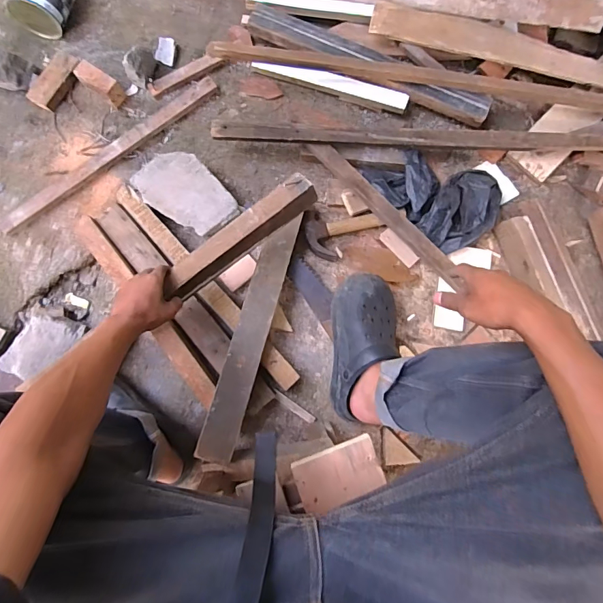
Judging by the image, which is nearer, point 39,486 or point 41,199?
point 39,486

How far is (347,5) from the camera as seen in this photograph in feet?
2.874

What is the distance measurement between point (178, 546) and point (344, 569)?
0.495ft

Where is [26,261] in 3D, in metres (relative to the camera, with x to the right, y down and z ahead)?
(-0.591, -0.089, 0.827)

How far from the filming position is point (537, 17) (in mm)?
831

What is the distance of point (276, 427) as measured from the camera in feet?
2.662

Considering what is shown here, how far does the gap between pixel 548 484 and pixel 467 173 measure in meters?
0.624

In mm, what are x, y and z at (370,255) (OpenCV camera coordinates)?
(143, -102, 851)

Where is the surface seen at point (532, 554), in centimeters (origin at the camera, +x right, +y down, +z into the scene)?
(19.4, 21.0, 37.4)

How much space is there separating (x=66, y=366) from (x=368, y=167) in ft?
2.247

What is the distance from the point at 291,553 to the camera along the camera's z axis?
0.393 metres

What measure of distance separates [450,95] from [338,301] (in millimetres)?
507

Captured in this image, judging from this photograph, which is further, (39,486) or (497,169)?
(497,169)

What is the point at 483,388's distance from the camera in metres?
0.536

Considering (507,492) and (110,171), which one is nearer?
(507,492)

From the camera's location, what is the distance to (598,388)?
1.172 ft

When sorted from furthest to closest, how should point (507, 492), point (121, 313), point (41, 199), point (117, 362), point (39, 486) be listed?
point (41, 199) > point (121, 313) > point (117, 362) > point (507, 492) > point (39, 486)

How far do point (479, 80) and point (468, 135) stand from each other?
0.127m

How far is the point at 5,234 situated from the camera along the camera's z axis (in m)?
0.822

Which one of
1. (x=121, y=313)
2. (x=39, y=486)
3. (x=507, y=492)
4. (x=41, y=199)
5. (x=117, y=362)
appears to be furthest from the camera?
(x=41, y=199)

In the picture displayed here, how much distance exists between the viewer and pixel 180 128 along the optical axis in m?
0.869

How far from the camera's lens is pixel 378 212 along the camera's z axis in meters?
0.818

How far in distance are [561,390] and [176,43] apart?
100.6 cm
